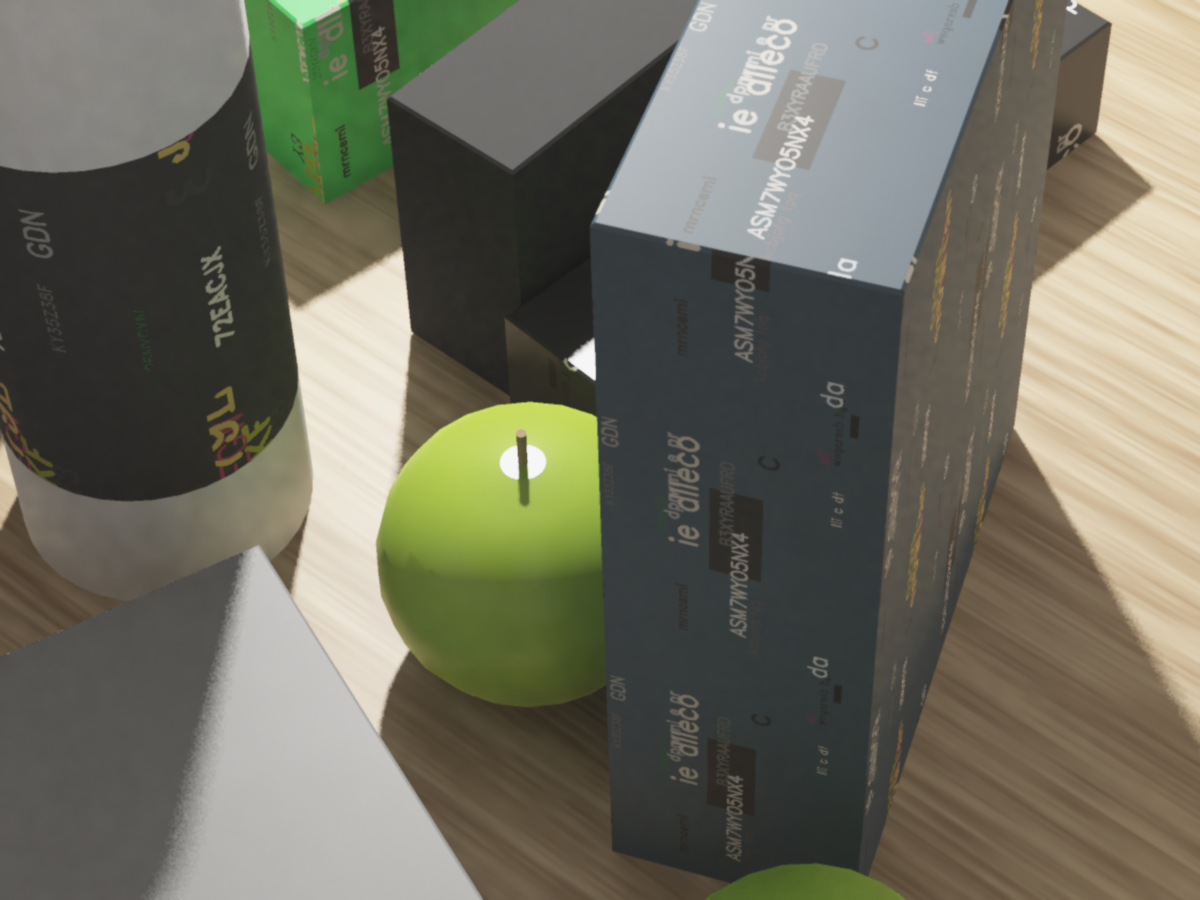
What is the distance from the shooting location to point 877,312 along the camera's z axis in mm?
533

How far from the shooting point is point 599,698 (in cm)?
72.6

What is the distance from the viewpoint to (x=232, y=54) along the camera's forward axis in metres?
0.647

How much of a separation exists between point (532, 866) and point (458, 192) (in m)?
0.172

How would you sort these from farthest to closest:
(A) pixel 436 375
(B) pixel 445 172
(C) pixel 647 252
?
(A) pixel 436 375, (B) pixel 445 172, (C) pixel 647 252

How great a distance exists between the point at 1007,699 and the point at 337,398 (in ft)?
0.653

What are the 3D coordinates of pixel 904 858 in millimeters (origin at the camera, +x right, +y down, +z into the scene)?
(71, 96, 694)

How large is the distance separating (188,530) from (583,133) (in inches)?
5.49

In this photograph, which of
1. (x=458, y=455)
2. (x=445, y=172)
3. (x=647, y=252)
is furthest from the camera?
(x=445, y=172)

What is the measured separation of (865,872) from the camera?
682mm

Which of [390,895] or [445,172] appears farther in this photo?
[445,172]

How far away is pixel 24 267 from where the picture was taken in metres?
0.661

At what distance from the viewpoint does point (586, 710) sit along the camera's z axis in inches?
28.50

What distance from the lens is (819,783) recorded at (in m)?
0.648

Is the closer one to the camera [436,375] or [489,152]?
[489,152]

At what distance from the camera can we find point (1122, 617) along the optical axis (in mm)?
739

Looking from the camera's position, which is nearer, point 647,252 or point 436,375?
point 647,252

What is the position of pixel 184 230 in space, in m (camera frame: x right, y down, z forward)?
(-0.093, -0.049, 0.660)

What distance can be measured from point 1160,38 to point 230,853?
0.407 metres

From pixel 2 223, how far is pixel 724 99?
0.181 m

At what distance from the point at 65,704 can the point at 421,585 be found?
0.282 feet

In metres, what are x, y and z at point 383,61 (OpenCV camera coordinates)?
(-0.060, -0.108, 0.821)

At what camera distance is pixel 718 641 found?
62.1 cm
